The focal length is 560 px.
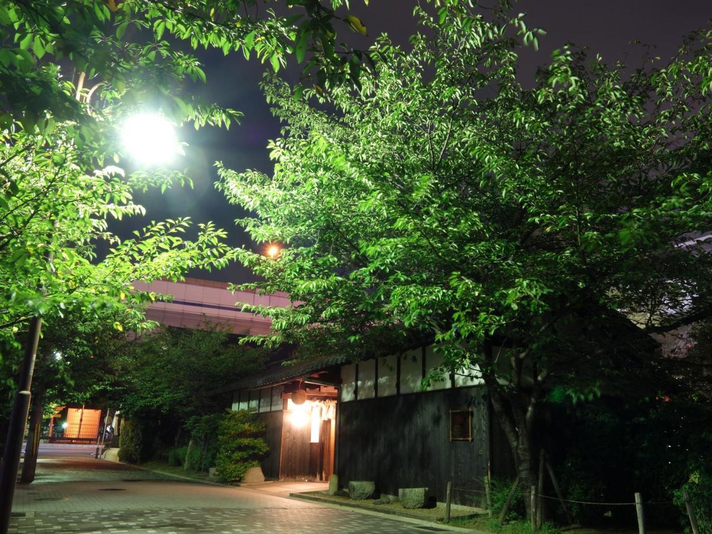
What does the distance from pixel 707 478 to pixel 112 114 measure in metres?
13.3

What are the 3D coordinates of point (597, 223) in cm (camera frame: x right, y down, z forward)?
(520, -93, 1211)

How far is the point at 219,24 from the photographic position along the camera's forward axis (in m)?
6.91

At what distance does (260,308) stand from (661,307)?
1023 centimetres

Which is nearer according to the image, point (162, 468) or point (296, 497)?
point (296, 497)

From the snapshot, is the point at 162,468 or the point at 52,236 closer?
the point at 52,236

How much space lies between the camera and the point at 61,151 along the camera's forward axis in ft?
28.1

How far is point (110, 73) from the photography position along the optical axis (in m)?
4.99

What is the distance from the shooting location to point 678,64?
11398 millimetres

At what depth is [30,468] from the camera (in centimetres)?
2125

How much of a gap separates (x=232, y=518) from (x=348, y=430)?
25.3 ft

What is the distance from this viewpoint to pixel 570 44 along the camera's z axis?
412 inches

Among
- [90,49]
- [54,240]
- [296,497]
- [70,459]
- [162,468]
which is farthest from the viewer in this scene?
[70,459]

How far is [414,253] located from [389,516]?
7.98 metres

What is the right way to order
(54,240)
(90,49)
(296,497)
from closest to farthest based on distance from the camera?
(90,49) < (54,240) < (296,497)

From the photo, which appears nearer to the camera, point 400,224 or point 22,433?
point 22,433

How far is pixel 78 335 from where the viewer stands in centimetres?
2052

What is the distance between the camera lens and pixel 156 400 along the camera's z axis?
3188 cm

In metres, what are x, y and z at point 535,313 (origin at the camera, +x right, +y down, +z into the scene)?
(3.86, 1.00, 12.09)

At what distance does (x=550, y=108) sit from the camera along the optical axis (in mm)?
12219

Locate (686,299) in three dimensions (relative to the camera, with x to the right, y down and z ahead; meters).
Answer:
(8.00, 0.79, 13.62)

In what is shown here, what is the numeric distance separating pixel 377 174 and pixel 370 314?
4.31 metres

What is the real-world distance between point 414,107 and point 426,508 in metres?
11.0
